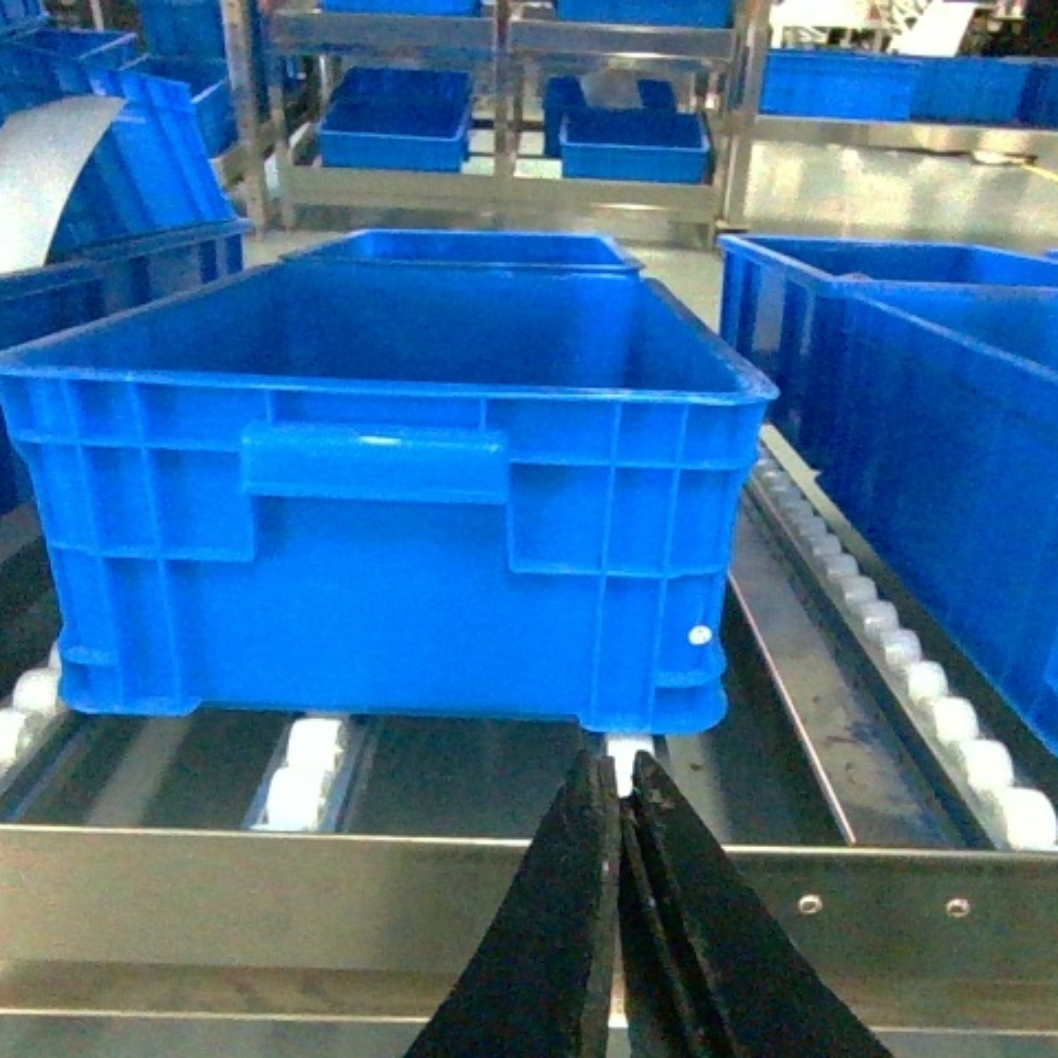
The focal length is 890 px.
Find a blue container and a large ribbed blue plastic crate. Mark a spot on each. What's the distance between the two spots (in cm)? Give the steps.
Blue container: at (309, 461), depth ≈ 34.5 cm
Large ribbed blue plastic crate: at (1034, 461), depth ≈ 43.4 cm
Gap across the image ≈ 33.1 cm
Depth gap = 43.4 - 34.5 = 8.9 cm
Distance = √(gap across the image² + depth gap²) = √(33.1² + 8.9²) = 34.3 cm
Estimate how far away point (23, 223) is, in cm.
66.7
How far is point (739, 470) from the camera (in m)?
0.363
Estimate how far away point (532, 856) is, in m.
0.078
